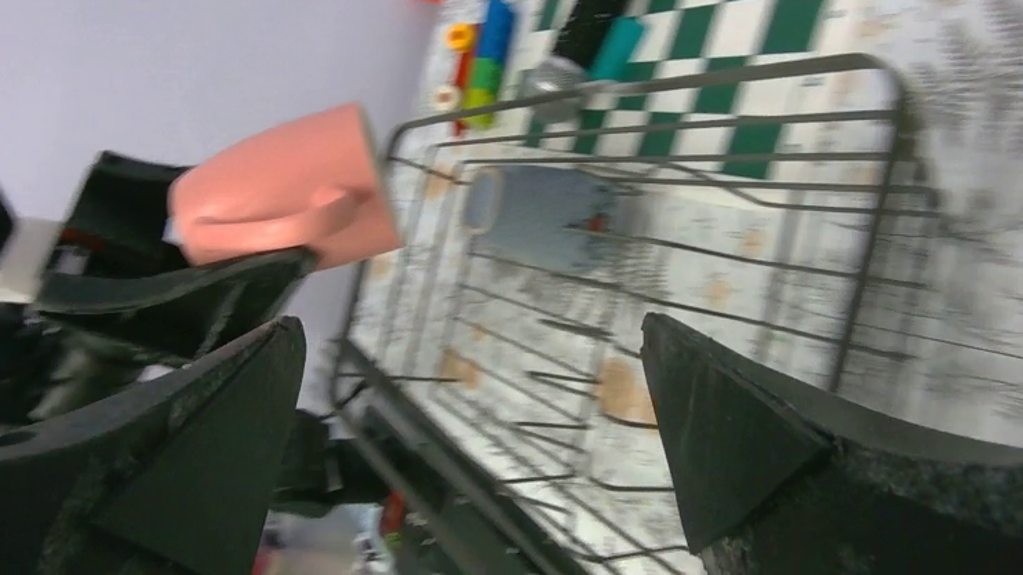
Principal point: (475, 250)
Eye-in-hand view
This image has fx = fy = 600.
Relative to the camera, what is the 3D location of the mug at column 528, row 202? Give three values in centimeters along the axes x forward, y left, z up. [36.0, -3.2, 2.9]
